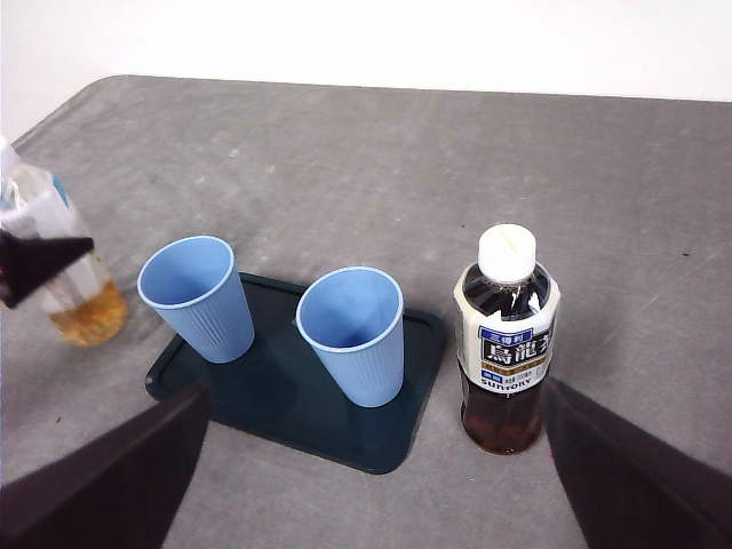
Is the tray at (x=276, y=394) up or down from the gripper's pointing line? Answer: down
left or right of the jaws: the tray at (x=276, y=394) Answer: left
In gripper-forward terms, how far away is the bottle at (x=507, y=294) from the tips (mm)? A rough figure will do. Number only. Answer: 161
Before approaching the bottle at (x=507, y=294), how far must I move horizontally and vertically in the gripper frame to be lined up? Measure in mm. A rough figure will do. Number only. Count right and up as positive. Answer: (+73, -44)
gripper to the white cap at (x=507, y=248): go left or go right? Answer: right
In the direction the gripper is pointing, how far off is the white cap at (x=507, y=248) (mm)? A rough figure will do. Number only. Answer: 159
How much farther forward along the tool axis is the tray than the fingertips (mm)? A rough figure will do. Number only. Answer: 295
